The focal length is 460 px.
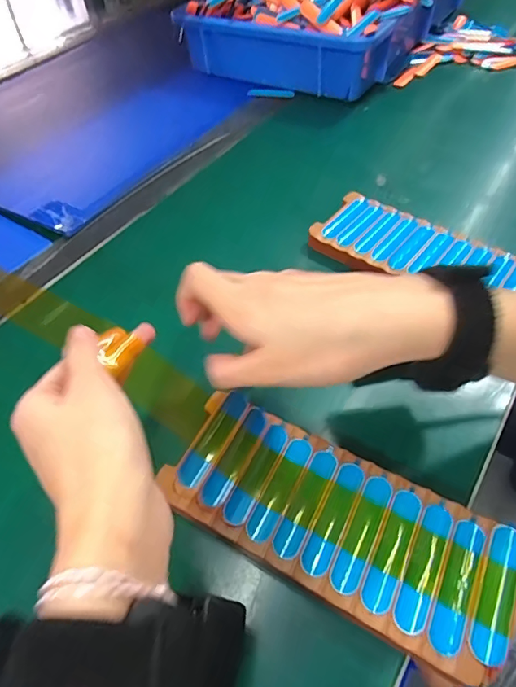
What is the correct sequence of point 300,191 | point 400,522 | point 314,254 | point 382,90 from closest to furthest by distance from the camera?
1. point 400,522
2. point 314,254
3. point 300,191
4. point 382,90

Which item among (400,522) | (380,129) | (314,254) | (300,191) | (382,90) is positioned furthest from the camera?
(382,90)

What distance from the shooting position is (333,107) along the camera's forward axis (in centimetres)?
55.1

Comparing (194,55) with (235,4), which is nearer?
(235,4)

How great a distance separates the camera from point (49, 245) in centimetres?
41.7

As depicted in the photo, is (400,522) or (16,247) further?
(16,247)

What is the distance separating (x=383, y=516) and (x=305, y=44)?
0.514 metres

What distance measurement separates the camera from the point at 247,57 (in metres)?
0.577

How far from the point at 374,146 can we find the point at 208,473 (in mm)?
405

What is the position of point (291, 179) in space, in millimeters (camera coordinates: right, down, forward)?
(34, -173, 471)

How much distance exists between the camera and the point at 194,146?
50.3 cm

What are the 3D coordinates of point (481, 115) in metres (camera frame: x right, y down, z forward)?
(0.260, -0.268, 0.534)

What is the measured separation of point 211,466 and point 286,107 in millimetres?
487

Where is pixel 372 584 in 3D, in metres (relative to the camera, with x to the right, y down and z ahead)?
(0.055, 0.116, 0.233)

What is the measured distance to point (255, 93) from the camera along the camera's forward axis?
1.950ft

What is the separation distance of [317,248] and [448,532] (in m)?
0.236

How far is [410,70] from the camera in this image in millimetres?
616

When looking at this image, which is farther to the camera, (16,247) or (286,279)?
(16,247)

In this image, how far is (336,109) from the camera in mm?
547

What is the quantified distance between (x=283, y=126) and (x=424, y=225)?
0.790 ft

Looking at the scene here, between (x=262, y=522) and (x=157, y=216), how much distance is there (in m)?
0.309

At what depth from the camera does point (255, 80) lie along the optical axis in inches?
23.50

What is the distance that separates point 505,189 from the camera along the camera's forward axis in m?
0.447
